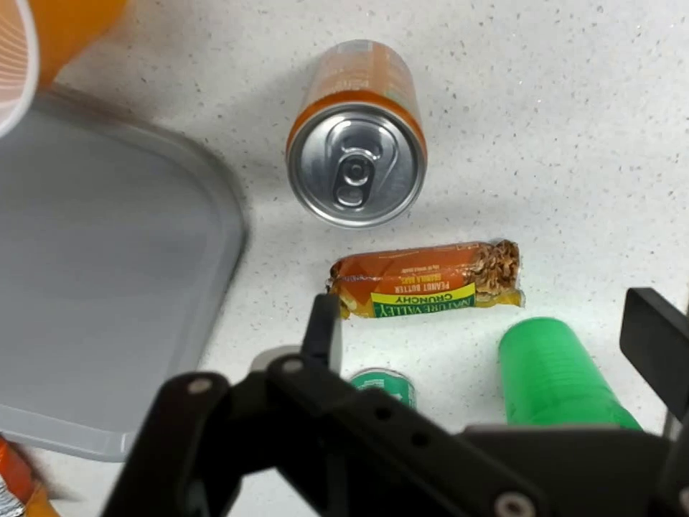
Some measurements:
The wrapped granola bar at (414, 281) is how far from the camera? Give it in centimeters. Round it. 33
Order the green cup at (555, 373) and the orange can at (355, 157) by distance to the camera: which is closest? orange can
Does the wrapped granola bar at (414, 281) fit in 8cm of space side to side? Yes.
